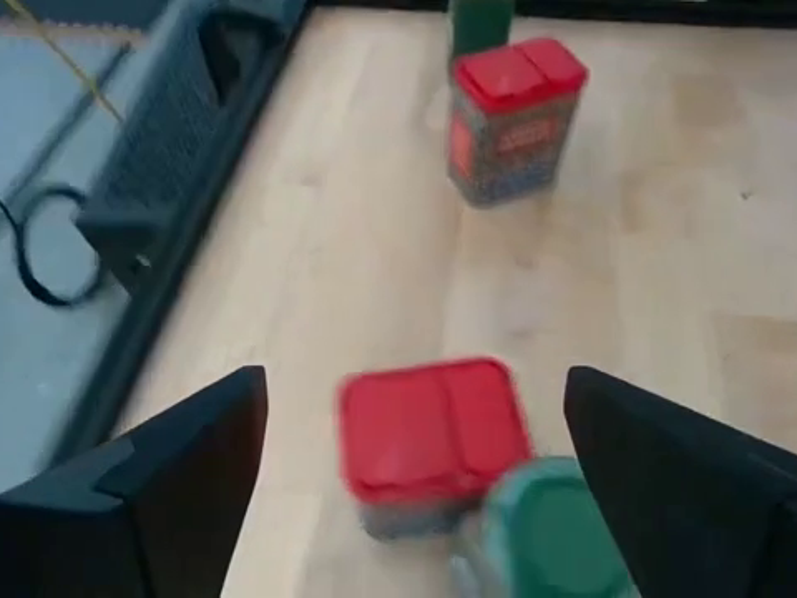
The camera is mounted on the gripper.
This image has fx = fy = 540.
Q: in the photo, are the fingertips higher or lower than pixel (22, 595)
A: higher
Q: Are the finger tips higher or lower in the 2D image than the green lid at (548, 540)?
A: higher
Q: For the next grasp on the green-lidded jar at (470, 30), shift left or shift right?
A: right
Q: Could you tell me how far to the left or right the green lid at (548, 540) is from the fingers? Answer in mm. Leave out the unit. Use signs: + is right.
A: 38
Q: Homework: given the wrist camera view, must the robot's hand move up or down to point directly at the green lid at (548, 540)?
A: down
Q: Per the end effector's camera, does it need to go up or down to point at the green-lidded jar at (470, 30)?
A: up
